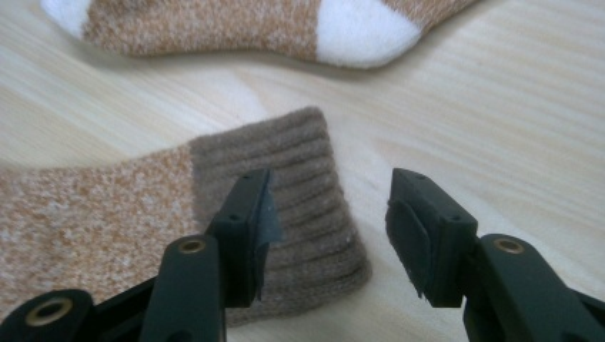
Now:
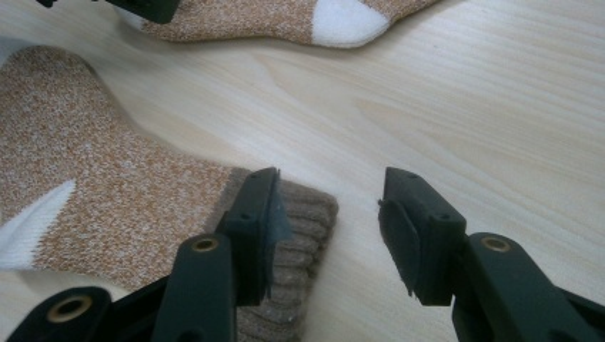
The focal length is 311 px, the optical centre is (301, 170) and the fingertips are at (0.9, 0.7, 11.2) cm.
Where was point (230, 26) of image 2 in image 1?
[204, 35]
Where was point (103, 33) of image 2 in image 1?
[36, 39]
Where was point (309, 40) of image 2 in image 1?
[312, 57]
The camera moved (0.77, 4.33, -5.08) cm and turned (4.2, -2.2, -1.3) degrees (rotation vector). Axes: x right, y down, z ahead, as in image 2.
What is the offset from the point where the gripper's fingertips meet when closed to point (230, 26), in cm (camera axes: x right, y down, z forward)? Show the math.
In image 1: (204, 35)
Lens distortion: small
With the camera's turn undone = (204, 35) rotated by (-4.2, 2.2, 1.3) degrees = (222, 61)
Disparity in y = 61 - 26 = 35 px
Pixels from centre = 61 - 170 = -109 px
Depth = (focal length * move down - pixels from centre * move ahead) / disparity = (311 * 4.33 - (-109) * (-5.08)) / 35 = (1346.63 - 553.72) / 35 = 792.91 / 35 = 22.7 cm
Right of the camera = (x - centre x) * depth / focal length = (230 - 301) * 22.7 / 311 = -5.2 cm
Down from the camera = (y - centre y) * depth / focal length = (26 - 170) * 22.7 / 311 = -10.5 cm
Offset = (right, down, depth) - fingertips = (-5.2, -10.5, 22.7) - (0.9, 0.7, 11.2) = (-6.1, -11.2, 11.5) cm
Between the fingers? no
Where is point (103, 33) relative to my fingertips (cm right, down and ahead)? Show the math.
In image 1: (36, 39)
Lens distortion: small
With the camera's turn undone = (36, 39) rotated by (-4.2, 2.2, 1.3) degrees = (65, 63)
Disparity in x = 65 - 103 = -38 px
Pixels from centre = 65 - 301 = -236 px
Depth = (focal length * move right - pixels from centre * move ahead) / disparity = (311 * 0.77 - (-236) * (-5.08)) / (-38) = (239.47 - 1198.88) / (-38) = -959.41 / (-38) = 25.2 cm
Right of the camera ~ -16.2 cm
Down from the camera ~ -11.3 cm
Offset = (right, down, depth) - fingertips = (-16.2, -11.3, 25.2) - (0.9, 0.7, 11.2) = (-17.1, -12.0, 14.0) cm
Between the fingers? no
